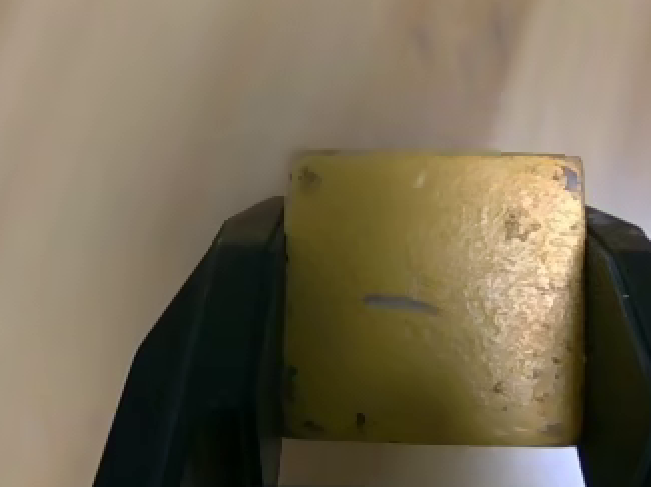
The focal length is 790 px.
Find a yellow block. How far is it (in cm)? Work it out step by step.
Location: (433, 299)
Edge pixels: (433, 153), (433, 443)
Size in pixels = 443 - 153 = 290 px
Physical size ≈ 3.9 cm
Depth = focal length × physical size / size in pixels = 790 × 3.9 / 290 = 10.6 cm
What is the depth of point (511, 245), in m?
0.108
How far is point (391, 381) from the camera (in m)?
0.106
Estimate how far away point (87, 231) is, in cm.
19.8
